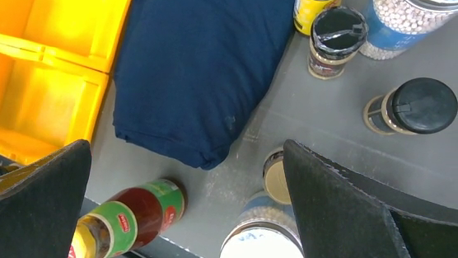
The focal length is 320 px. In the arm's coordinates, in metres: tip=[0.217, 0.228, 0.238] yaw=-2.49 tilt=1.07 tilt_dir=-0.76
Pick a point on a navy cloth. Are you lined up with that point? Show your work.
Navy cloth: at (209, 25)
Spot straight below the gripper: (243, 153)
Error right in the image: about -0.029 m
Error up in the image: about 0.137 m
Image right, in the arm's axes = (cos(yaw), sin(yaw)) = (cos(-2.49), sin(-2.49)) = (-0.795, -0.606)
Image up, in the arm's axes = (-sin(yaw), cos(yaw)) = (0.606, -0.795)
Move = error right * image right + error up * image up = -0.029 * (-0.795, -0.606) + 0.137 * (0.606, -0.795) = (0.106, -0.091) m
New position = tip + move = (0.217, 0.228) + (0.106, -0.091) = (0.323, 0.137) m
Distance to move = sqrt(0.106^2 + (-0.091)^2) = 0.140 m
Lined up (within 0.02 m)? 0.140 >= 0.02, so no
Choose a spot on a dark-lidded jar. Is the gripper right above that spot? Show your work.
Dark-lidded jar: at (422, 107)
Spot straight below the gripper: (243, 153)
Error right in the image: about 0.141 m
Error up in the image: about 0.030 m
Image right, in the arm's axes = (cos(yaw), sin(yaw)) = (cos(-2.49), sin(-2.49)) = (-0.795, -0.606)
Image up, in the arm's axes = (-sin(yaw), cos(yaw)) = (0.606, -0.795)
Move = error right * image right + error up * image up = 0.141 * (-0.795, -0.606) + 0.030 * (0.606, -0.795) = (-0.094, -0.109) m
New position = tip + move = (0.217, 0.228) + (-0.094, -0.109) = (0.123, 0.119) m
Distance to move = sqrt((-0.094)^2 + (-0.109)^2) = 0.144 m
Lined up (within 0.02 m)? 0.144 >= 0.02, so no
